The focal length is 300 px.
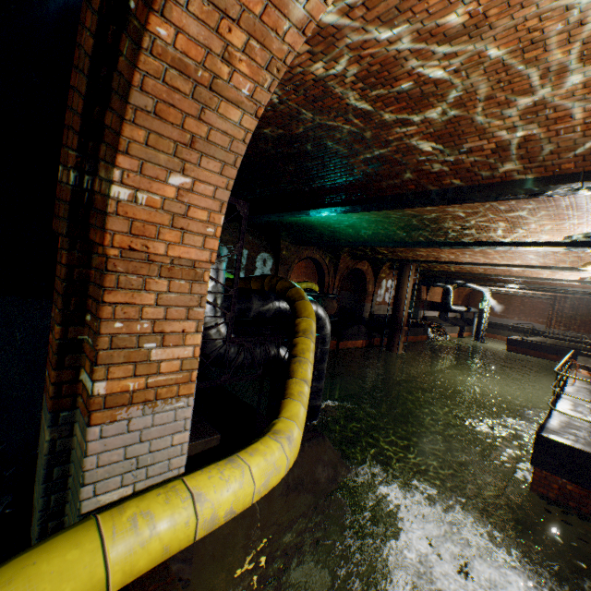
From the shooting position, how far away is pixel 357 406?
18.2m

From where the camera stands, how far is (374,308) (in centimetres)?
2386

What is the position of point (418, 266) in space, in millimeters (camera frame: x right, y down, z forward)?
(7816, -1844, 18734)

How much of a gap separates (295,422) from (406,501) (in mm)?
10976

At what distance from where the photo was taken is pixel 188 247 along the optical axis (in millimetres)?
2008

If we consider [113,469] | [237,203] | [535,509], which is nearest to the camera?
[113,469]

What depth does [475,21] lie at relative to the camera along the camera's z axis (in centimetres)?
244

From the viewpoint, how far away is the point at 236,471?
7.43 ft

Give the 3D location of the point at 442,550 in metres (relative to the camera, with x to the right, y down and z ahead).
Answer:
(4.46, 7.73, 8.95)

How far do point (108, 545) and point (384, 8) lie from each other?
4.07m

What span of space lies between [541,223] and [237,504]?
8.97 metres

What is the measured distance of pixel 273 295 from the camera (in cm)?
642

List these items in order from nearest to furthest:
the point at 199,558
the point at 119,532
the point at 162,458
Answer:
the point at 119,532 → the point at 162,458 → the point at 199,558

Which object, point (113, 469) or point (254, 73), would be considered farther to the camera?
point (113, 469)

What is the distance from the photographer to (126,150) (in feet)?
5.26

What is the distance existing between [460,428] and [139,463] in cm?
2110

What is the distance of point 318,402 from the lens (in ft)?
25.6

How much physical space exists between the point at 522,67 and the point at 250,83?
288 centimetres

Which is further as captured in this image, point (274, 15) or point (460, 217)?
point (460, 217)

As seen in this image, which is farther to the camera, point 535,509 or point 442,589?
point 442,589

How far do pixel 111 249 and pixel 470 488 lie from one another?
15805mm

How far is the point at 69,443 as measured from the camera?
6.43 feet

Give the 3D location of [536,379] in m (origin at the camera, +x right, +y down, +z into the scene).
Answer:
(20.84, 7.29, 25.50)
